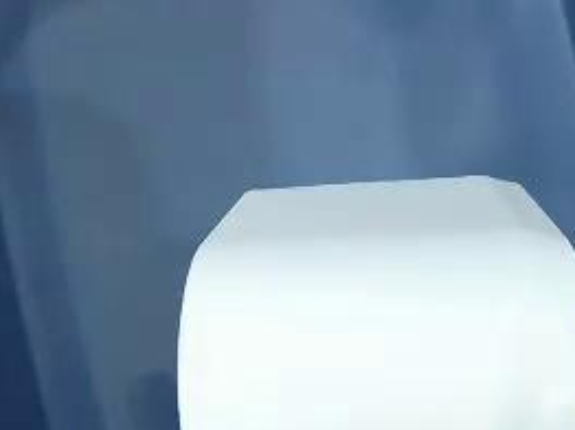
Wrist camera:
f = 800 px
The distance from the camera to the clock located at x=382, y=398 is 8 cm.
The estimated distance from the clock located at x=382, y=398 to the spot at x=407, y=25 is 17 cm.
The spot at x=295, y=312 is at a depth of 8 cm.
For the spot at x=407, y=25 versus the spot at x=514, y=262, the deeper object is the spot at x=407, y=25.
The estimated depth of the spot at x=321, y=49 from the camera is 23 cm.
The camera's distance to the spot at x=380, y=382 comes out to 8 cm.
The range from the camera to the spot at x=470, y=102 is 24 cm.
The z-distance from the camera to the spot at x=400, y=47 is 24 cm.
